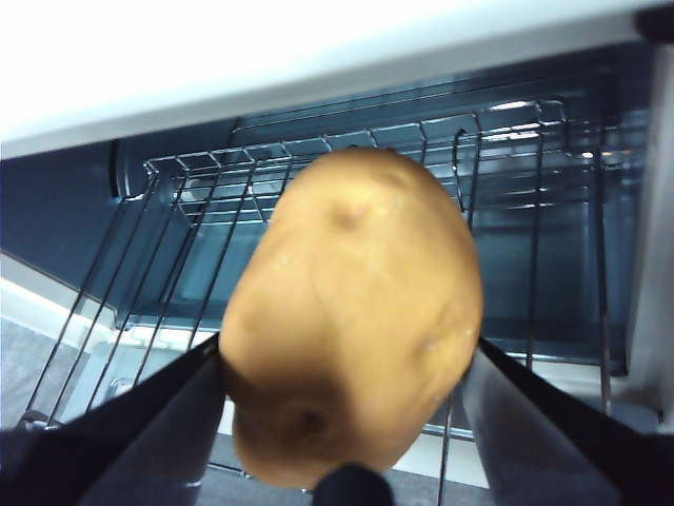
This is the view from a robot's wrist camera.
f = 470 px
The potato @ (354,311) — how long is it?
=> about 7.9 cm
check: width of the potato @ (354,311) < 10 cm? True or false?
=> true
What's the distance to the potato @ (354,311) from the camera position?
=> about 9.7 cm
